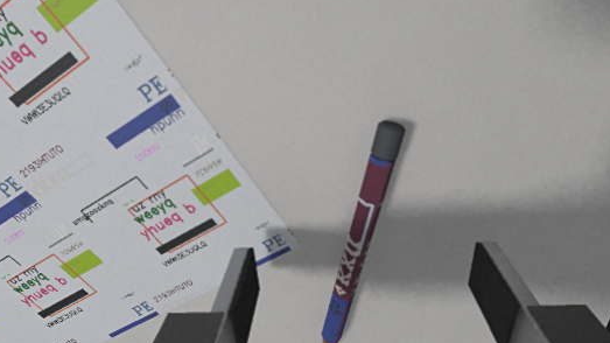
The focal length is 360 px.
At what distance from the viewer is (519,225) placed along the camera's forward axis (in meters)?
0.129

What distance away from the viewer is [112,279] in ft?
0.487

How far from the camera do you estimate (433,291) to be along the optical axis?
0.472ft

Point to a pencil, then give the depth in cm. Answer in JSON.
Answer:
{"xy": [362, 229], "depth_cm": 12.3}

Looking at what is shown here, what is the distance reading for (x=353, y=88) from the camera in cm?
11.2

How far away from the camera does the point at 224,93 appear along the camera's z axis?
115 millimetres

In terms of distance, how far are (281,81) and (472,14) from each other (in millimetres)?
58

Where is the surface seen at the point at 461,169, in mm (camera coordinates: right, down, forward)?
(54, -1, 121)

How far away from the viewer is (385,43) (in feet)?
0.348

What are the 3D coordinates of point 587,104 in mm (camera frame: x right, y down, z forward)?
(89, -21, 110)

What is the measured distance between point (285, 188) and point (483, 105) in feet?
0.231

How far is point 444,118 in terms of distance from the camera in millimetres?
114

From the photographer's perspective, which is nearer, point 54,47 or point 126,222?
point 54,47

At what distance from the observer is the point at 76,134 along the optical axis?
12.3 centimetres

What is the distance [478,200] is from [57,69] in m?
0.143

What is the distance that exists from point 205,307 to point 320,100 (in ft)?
0.329
